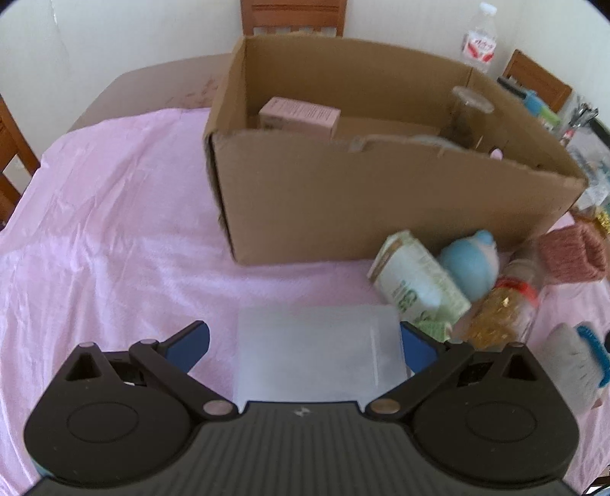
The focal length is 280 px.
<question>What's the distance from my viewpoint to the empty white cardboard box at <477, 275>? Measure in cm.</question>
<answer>not found</answer>
<question>what is distance of the pink cloth at <106, 213> to the camera
Measure in cm.</question>
<answer>around 20.8cm</answer>
<question>The point at <130, 301> nearer to the lens than the point at <69, 202>? Write 1 for yes and 0 for no.</question>
<answer>1</answer>
<question>The point at <220, 362> closer than 20cm to the lens? Write 1 for yes and 0 for no.</question>
<answer>1</answer>
<question>How far is the green packet from where the picture was taken? Measure in cm.</question>
<answer>around 14.6cm</answer>
<question>Locate a cardboard box with one point.</question>
<answer><381, 198></answer>
